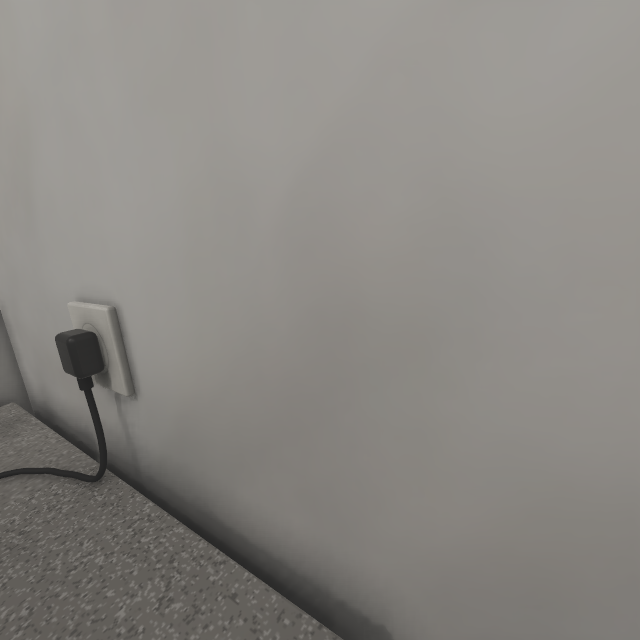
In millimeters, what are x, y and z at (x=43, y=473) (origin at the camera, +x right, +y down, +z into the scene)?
(-284, 158, 334)

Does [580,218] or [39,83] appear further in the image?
[39,83]

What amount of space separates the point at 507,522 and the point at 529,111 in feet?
0.495

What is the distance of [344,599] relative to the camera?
8.08 inches

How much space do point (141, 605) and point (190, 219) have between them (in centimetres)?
24.4

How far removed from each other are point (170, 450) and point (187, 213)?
0.211m

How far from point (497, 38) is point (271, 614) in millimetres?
291

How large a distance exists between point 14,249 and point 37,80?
0.727 feet

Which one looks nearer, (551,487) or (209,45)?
(551,487)

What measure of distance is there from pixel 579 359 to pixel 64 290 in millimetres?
420

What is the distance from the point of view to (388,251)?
13.3cm

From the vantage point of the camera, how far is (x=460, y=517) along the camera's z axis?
5.71 inches

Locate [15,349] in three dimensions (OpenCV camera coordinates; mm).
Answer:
(-474, 46, 506)

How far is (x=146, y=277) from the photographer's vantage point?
24.1 cm

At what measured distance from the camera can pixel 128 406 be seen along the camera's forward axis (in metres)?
0.318

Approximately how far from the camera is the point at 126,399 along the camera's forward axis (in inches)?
12.48

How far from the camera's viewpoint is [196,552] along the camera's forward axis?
238mm

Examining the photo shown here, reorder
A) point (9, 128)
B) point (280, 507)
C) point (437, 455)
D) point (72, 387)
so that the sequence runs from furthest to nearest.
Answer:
point (72, 387) > point (9, 128) > point (280, 507) > point (437, 455)

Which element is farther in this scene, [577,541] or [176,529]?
[176,529]

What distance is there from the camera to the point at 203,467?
26.5cm

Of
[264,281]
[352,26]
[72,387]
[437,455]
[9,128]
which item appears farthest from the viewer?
[72,387]

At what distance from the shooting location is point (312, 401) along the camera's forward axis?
0.584ft

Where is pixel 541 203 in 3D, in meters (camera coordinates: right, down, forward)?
(0.069, -0.036, 0.102)
